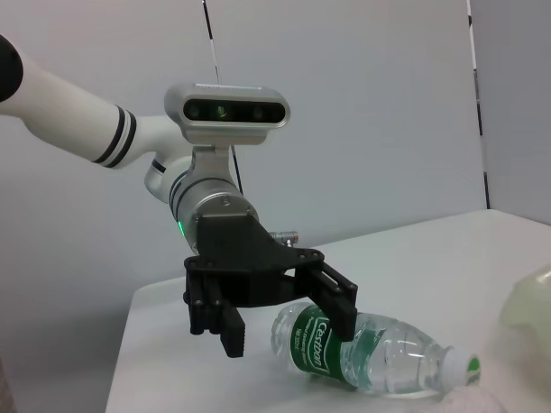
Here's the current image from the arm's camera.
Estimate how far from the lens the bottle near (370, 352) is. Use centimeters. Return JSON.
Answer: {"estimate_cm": 43.1}
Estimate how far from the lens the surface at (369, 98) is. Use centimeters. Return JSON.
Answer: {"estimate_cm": 86.0}
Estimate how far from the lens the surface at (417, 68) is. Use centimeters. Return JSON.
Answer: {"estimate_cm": 85.8}
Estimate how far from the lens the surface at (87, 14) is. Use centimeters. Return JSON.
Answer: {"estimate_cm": 78.6}
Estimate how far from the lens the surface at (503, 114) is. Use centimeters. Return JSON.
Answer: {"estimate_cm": 82.3}
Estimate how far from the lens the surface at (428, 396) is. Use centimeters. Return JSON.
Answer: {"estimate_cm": 43.3}
